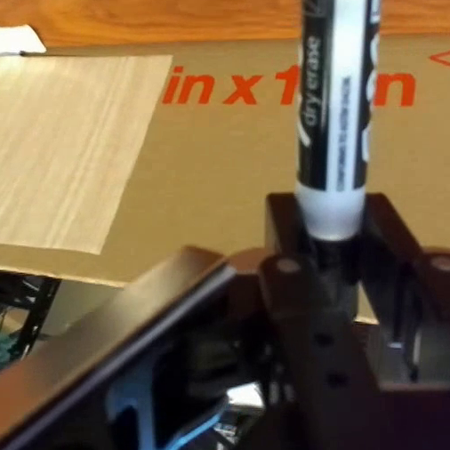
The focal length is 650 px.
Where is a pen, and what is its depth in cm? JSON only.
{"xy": [338, 47], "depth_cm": 13.6}
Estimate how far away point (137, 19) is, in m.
0.424
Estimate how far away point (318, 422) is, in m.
0.081
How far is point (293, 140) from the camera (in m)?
0.362
